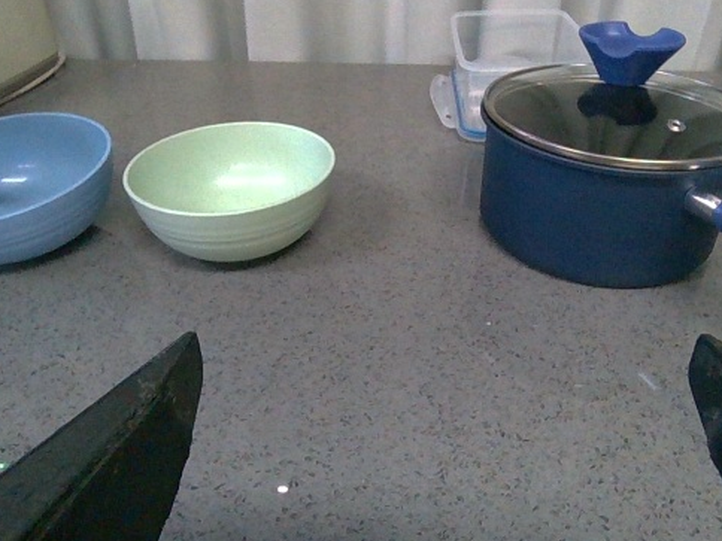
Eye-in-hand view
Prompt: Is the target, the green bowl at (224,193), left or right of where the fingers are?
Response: Left

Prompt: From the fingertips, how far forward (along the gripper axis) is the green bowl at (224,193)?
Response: Approximately 32.0 cm

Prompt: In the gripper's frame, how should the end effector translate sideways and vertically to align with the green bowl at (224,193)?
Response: 13.0 cm left / 13.9 cm down

